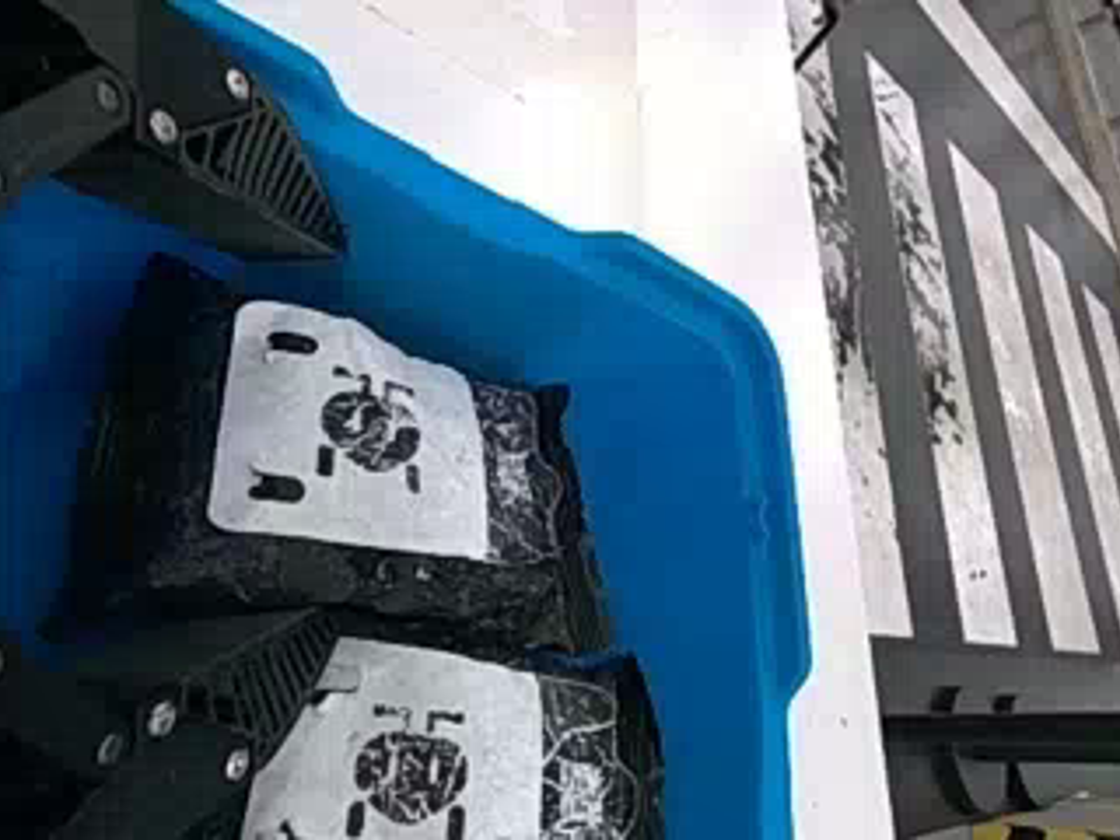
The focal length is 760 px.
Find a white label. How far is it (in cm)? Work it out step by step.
Pixel: (351, 467)
Edge pixels: (220, 413), (481, 443)
Span in the image = √((481 − 220)² + (443 − 413)²) = 263 px
Physical span ≈ 6.5 cm
Distance = focal length × physical span ÷ span in the image = 760 × 6.5 ÷ 263 = 18.8 cm
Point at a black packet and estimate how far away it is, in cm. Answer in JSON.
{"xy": [166, 568], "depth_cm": 15.1}
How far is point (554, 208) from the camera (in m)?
0.32
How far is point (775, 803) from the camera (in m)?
0.21
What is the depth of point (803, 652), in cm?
22.3
